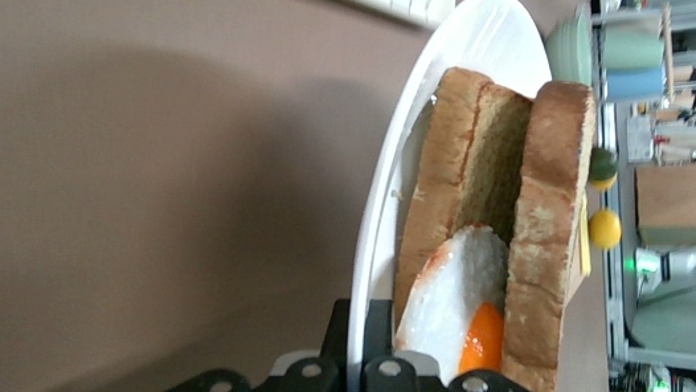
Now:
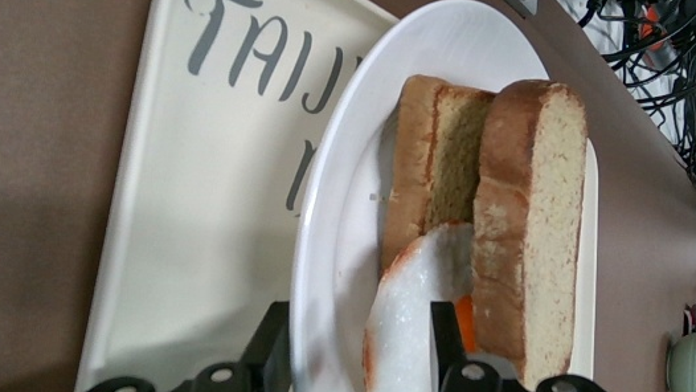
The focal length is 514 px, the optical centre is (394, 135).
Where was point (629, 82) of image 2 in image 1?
out of view
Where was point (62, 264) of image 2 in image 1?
out of view
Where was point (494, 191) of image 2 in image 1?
moved
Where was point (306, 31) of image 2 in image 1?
out of view
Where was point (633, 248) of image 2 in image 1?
out of view
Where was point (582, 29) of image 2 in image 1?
out of view
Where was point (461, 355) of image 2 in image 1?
on the gripper
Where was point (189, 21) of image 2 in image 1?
out of view
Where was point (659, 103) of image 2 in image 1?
out of view
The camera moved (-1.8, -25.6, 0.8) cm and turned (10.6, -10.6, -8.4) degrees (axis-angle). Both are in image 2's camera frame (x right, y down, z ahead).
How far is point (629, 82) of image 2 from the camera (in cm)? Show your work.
Match in image 1: out of view, so can't triangulate
Depth by eye: about 59.7 cm
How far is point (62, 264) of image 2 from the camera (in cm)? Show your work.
Match in image 1: out of view, so can't triangulate
Depth by eye: about 12.7 cm
